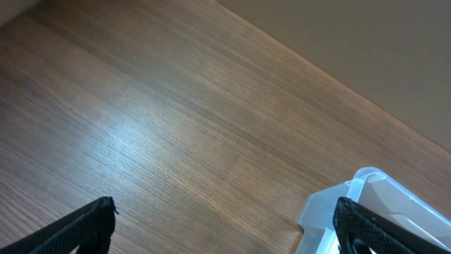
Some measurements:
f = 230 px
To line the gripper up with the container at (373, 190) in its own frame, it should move 20.0 cm to the right and 13.9 cm down.
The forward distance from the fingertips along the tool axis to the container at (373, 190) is 16.9 cm.
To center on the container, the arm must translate right.
